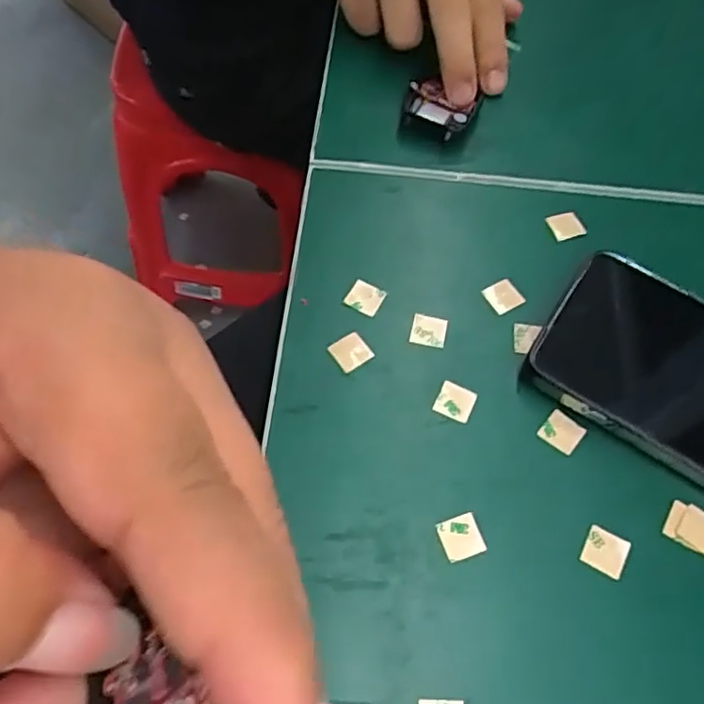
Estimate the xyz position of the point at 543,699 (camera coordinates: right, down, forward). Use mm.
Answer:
(66, 119, 219)

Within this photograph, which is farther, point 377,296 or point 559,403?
point 377,296

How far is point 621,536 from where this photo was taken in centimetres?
24.6

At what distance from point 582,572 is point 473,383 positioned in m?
0.085

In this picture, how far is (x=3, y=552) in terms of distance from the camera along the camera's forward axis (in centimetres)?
9.6

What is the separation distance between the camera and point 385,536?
0.244m

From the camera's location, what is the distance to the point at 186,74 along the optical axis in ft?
2.099

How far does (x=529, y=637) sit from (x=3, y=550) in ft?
0.619

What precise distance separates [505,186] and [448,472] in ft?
0.524

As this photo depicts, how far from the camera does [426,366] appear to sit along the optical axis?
0.280m

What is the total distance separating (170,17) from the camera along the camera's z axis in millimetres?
584

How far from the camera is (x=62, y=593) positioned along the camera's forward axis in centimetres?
10.3

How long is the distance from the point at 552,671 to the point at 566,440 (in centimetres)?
8.8

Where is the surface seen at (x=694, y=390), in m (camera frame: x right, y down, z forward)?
(0.262, 0.029, 0.490)

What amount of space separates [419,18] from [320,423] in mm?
247

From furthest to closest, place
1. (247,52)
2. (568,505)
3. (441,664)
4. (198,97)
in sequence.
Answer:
1. (198,97)
2. (247,52)
3. (568,505)
4. (441,664)

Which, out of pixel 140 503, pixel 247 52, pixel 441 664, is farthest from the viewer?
pixel 247 52

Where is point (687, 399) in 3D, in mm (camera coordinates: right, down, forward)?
(263, 37, 501)

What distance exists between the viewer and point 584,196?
0.331 metres

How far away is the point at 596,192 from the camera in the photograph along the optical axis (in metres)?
0.332

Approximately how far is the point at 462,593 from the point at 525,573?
0.082 ft

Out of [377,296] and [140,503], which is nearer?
[140,503]

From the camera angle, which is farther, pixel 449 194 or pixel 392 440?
pixel 449 194
